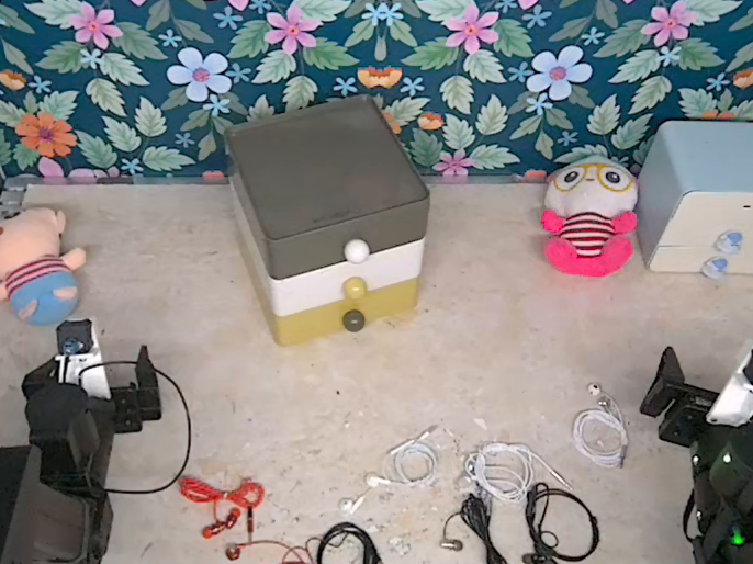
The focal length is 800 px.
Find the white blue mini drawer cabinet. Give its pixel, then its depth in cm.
(695, 200), 100.5 cm
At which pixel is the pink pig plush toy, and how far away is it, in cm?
(20, 247), 105.9 cm
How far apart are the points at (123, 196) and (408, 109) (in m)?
0.45
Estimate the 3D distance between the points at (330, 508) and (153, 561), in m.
0.20
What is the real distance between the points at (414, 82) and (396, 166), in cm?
22.3
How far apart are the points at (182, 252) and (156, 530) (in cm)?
40.1
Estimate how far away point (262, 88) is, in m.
1.13
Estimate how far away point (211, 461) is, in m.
0.95
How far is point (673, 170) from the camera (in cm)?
102.8
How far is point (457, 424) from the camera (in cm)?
97.7
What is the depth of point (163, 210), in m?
1.21
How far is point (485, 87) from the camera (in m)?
1.14
